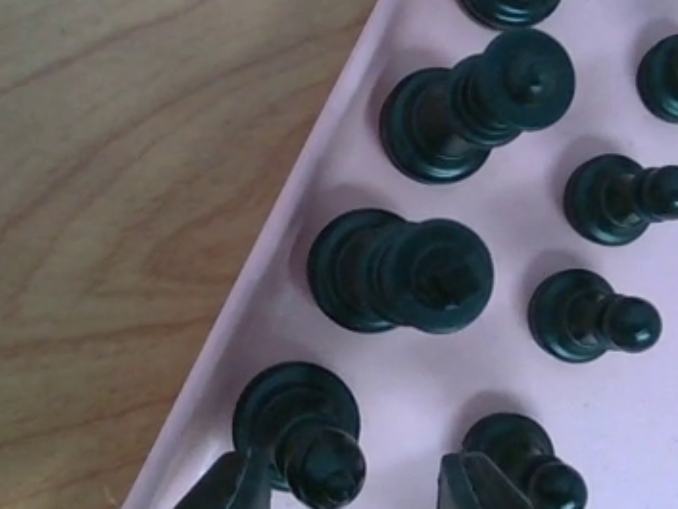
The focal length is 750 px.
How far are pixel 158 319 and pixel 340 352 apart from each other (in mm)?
29

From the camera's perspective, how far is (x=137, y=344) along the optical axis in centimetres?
11.7

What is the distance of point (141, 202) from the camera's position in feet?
0.386

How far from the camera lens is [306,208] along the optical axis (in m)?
0.116

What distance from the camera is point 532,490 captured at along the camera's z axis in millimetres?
108

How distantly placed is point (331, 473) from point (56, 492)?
0.157ft

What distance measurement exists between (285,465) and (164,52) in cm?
6.6

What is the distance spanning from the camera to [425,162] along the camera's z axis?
0.116m

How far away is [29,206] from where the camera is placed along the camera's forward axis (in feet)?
0.375

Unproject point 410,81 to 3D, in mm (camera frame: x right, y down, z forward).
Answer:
(11, -27, 117)

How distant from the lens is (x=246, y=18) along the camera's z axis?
0.398 feet

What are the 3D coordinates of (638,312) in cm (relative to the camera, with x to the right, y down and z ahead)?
(4.3, 0.8, 10.7)

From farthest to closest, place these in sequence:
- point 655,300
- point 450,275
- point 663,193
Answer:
point 655,300
point 663,193
point 450,275

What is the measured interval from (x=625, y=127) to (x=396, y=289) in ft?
0.223

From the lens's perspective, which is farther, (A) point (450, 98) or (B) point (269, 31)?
(B) point (269, 31)

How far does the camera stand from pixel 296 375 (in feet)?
0.375

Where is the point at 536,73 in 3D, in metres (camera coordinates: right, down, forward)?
(0.023, -0.021, 0.087)

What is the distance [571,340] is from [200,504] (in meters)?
0.070

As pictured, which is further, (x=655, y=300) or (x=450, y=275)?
(x=655, y=300)

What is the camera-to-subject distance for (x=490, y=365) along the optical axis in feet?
0.411

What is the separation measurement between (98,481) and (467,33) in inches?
3.64

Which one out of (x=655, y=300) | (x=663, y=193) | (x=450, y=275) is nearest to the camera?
(x=450, y=275)
